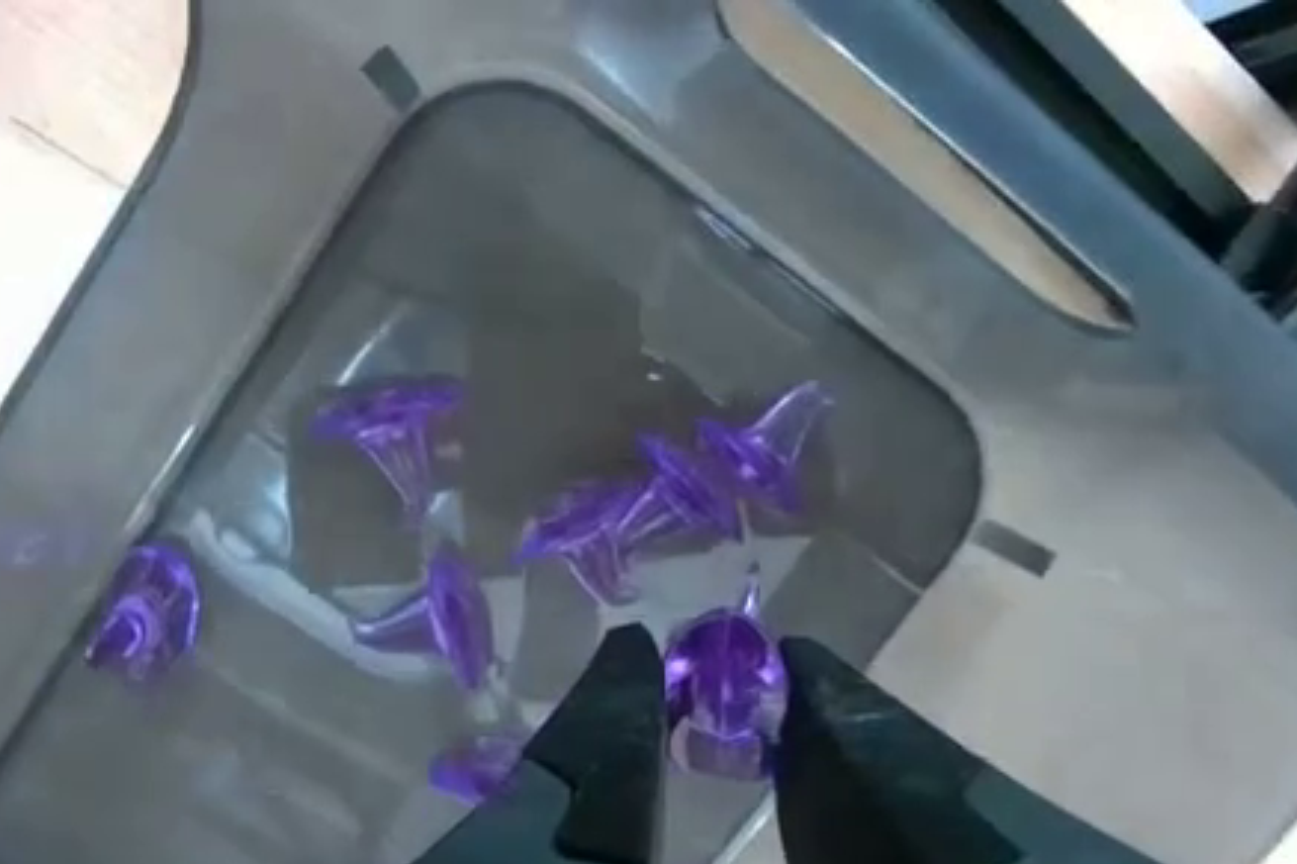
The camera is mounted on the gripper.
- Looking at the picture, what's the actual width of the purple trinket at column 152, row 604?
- 0.016 m
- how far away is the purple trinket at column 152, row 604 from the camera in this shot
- 0.163 m
